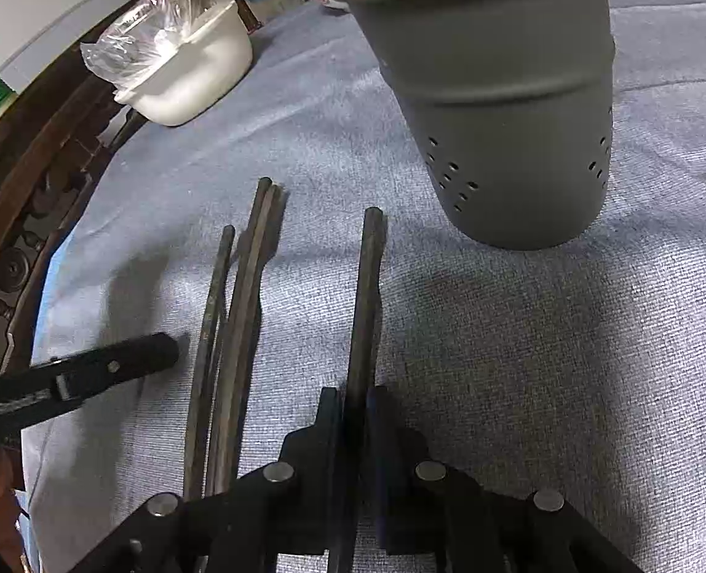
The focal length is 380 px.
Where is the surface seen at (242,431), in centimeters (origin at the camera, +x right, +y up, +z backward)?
(-4.4, -5.8, -13.8)

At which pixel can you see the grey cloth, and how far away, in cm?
(622,358), 9.1 cm

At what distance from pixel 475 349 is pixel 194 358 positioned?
0.13m

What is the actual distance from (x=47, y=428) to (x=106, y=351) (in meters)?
0.18

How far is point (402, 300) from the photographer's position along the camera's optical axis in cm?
13.7

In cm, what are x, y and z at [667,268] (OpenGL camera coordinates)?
(10.6, 0.7, -9.5)

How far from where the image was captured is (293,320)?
15.4 cm

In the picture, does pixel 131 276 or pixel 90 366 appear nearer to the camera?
pixel 90 366

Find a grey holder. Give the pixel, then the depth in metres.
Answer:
(505,101), 0.074 metres

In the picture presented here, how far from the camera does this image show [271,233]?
7.43 inches

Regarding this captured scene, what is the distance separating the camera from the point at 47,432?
0.21m

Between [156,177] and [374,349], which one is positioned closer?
[374,349]

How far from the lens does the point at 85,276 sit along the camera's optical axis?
0.963 ft

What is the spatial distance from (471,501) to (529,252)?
0.288 ft

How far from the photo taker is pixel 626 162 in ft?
0.39

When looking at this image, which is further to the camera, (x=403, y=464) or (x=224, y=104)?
(x=224, y=104)

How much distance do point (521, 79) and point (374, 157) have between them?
0.401 feet

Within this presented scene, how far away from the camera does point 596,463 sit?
0.08m

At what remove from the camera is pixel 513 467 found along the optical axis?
0.09 metres
